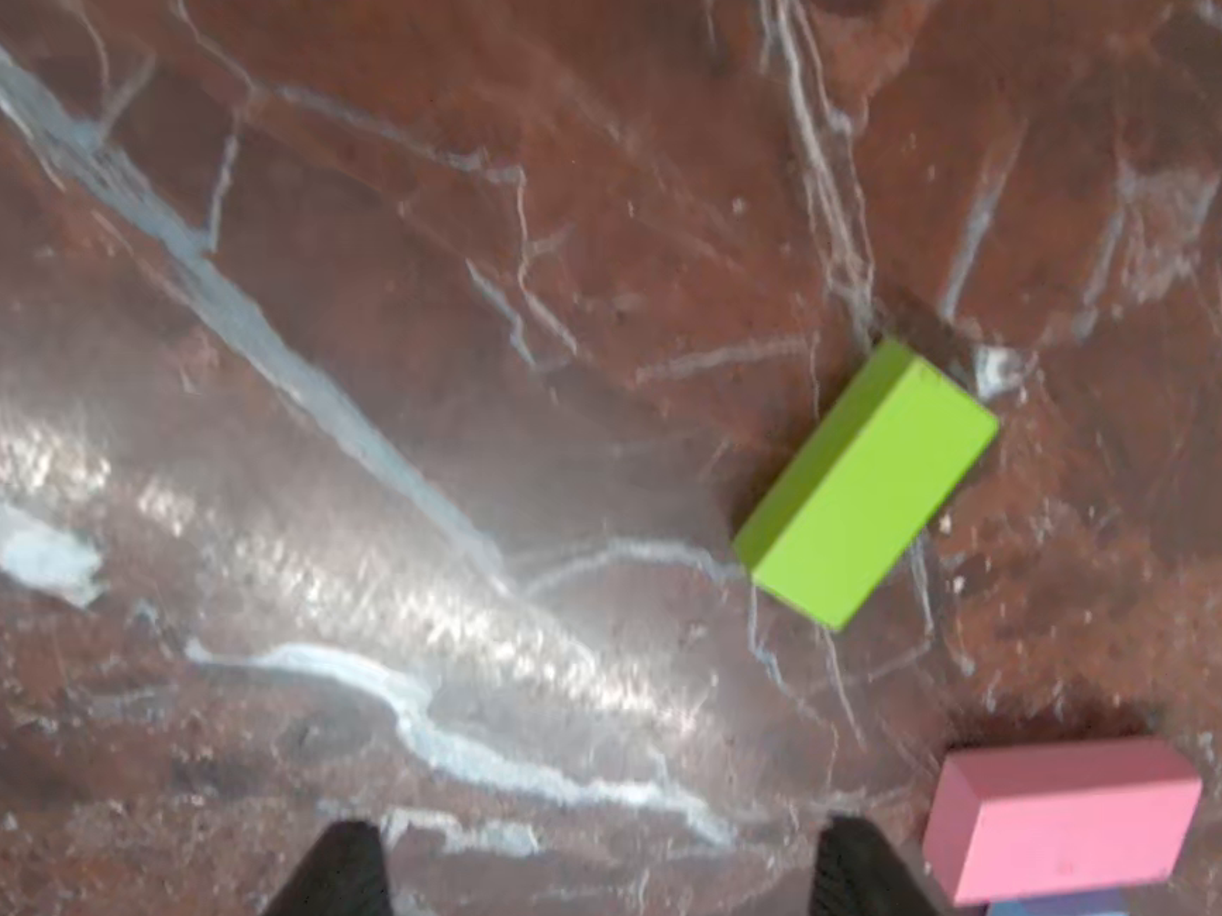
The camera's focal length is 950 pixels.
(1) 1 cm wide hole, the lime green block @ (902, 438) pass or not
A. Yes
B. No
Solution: B.
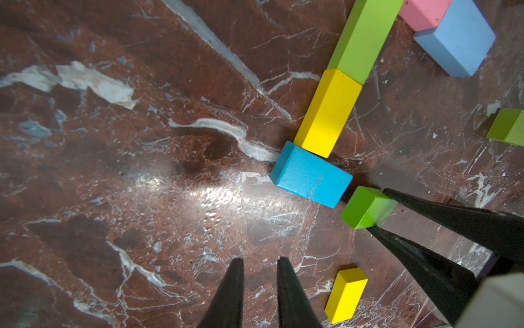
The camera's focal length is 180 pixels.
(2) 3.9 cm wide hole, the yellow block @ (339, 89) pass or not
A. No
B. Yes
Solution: B.
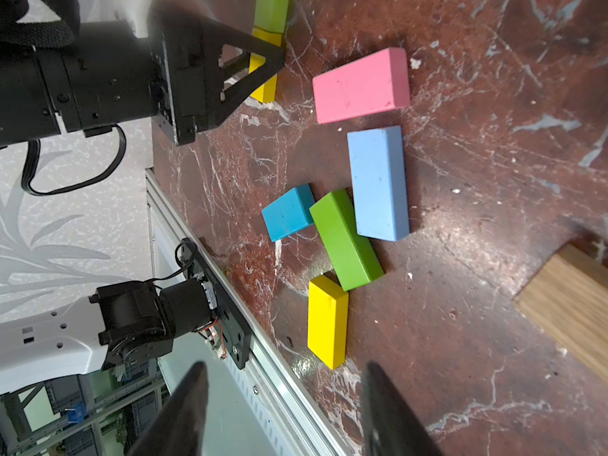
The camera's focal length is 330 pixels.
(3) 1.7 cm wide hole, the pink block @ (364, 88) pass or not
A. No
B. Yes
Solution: A.
